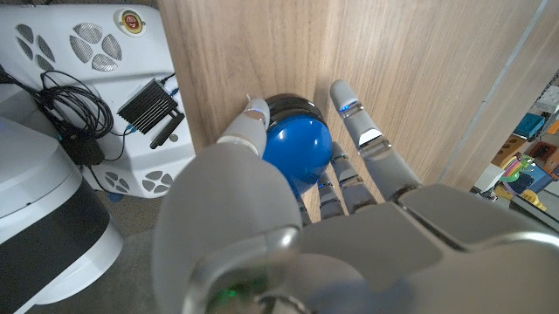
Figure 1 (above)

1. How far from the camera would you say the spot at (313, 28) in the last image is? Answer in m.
0.139 m
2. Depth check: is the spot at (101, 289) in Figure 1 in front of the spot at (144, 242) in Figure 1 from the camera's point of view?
Yes
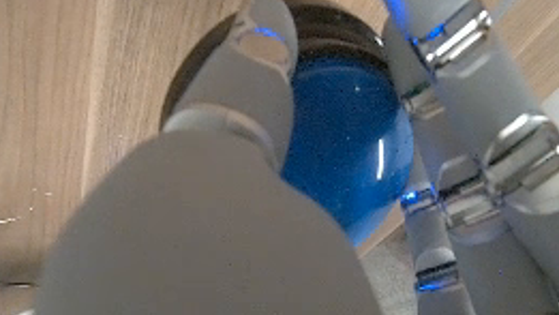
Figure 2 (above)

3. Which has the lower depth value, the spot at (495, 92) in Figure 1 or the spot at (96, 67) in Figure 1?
The spot at (495, 92) in Figure 1
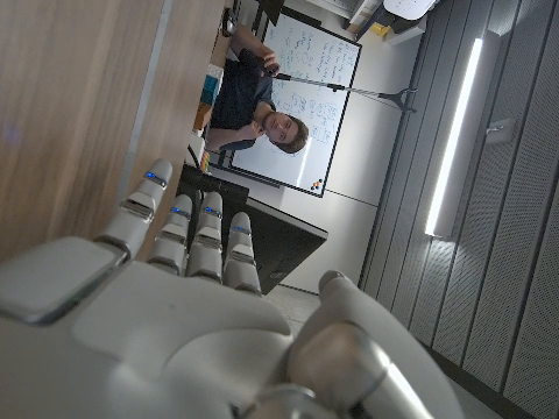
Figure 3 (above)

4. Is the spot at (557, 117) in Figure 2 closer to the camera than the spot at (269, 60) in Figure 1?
No
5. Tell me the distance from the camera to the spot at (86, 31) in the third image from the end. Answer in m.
0.459 m
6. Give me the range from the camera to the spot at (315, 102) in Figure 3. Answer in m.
2.057 m
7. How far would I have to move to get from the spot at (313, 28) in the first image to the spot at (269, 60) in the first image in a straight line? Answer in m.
0.039 m
